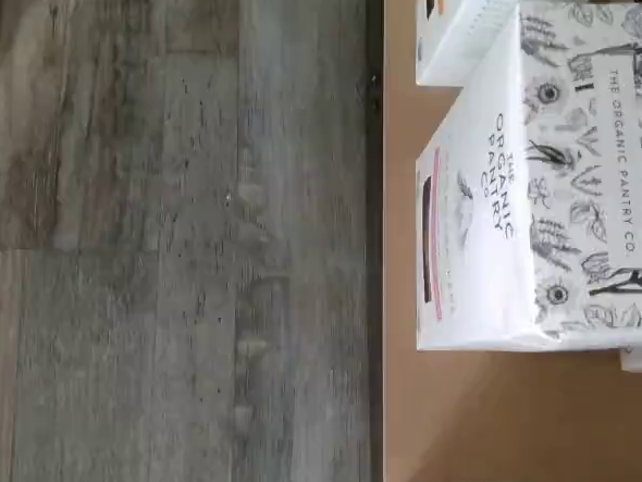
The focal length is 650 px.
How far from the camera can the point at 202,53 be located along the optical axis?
1.624 feet

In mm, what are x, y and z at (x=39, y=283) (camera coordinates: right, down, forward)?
(-195, 29, 457)

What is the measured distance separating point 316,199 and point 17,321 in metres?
0.22

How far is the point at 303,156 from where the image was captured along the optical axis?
48.5cm

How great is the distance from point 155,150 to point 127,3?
116mm

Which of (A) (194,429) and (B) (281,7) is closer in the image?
(A) (194,429)

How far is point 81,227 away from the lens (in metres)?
0.47

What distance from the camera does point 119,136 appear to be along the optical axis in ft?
1.57

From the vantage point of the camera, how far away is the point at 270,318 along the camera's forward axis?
461mm

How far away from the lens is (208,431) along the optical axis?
1.455 ft

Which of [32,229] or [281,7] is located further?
[281,7]

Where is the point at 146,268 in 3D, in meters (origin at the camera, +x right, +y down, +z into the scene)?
(-0.123, 0.019, 0.463)

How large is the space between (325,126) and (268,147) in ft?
0.15

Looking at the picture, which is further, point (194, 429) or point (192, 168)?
point (192, 168)

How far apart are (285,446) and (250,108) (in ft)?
0.80

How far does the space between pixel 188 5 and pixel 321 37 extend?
0.10m

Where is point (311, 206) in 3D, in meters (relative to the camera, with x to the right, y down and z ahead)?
(-0.007, -0.025, 0.478)

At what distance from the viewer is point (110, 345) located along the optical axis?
451 mm

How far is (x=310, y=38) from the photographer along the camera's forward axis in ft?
1.65

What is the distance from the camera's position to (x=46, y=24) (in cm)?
49.3

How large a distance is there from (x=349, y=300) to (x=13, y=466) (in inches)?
9.84
